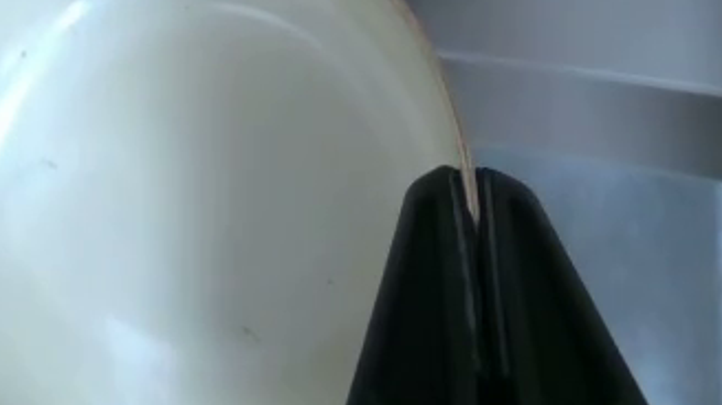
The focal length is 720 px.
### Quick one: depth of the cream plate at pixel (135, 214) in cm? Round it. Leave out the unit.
17

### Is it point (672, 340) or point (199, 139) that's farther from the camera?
point (672, 340)

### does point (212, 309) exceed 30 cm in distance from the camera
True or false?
False.

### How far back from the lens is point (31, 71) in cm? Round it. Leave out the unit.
17

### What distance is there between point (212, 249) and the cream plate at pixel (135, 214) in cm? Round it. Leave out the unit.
2

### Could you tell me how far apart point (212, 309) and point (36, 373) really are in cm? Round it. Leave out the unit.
4

